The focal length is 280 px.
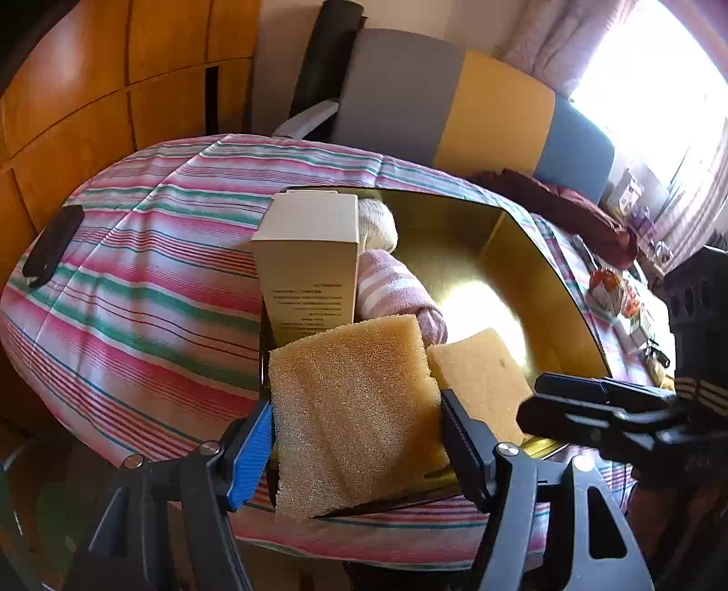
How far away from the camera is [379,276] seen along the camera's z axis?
0.640 ft

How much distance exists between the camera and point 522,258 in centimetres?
27.1

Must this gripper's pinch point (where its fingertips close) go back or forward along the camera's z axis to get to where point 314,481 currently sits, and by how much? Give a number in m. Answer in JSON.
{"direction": "back", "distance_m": 0.034}

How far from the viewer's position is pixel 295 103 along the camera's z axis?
2.702 ft

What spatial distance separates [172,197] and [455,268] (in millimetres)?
380

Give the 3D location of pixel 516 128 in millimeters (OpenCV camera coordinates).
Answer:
(548, -648, 682)

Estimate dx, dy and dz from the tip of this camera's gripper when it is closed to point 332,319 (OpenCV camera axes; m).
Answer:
(-0.015, -0.033, 0.035)

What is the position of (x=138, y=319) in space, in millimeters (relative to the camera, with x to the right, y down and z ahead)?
(-193, 3, 191)

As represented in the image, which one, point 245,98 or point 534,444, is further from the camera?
point 245,98

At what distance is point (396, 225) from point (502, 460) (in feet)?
0.919

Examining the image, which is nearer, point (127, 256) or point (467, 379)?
point (467, 379)

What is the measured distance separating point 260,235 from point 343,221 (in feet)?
0.141

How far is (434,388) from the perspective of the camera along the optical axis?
0.371 feet

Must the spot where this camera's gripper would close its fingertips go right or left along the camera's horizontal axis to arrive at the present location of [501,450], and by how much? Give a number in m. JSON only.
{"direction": "right", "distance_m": 0.044}

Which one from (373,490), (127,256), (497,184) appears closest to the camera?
(373,490)

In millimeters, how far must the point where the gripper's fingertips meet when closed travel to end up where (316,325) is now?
54

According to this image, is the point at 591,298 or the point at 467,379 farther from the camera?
the point at 591,298

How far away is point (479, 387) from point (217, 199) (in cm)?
35.2

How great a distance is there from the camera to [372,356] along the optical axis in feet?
0.394

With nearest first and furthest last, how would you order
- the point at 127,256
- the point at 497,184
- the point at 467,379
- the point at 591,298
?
the point at 467,379, the point at 127,256, the point at 591,298, the point at 497,184

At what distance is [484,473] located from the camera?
0.065m

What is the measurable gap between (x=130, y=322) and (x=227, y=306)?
0.098 metres

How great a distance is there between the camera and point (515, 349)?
0.234 metres

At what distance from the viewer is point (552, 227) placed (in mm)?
444

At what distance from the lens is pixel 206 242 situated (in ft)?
0.842

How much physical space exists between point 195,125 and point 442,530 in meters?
1.171

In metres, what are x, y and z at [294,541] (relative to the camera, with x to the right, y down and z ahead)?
(-0.039, 0.139, 0.127)
